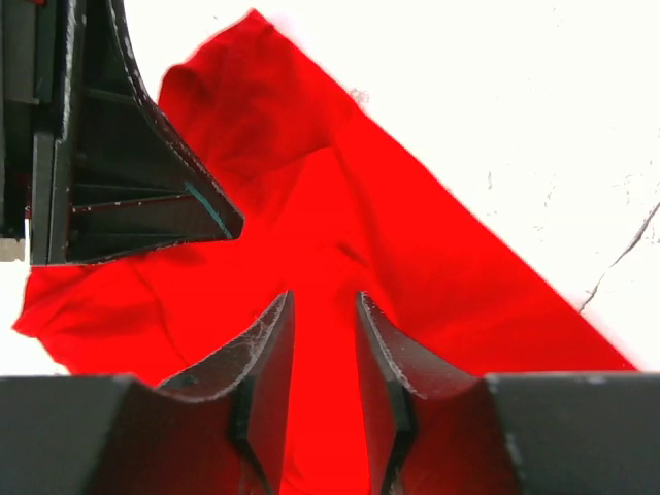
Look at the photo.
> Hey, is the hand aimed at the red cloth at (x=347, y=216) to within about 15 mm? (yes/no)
no
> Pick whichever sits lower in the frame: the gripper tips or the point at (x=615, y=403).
the point at (x=615, y=403)
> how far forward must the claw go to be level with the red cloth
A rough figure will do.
72 mm
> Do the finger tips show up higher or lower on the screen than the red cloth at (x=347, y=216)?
lower
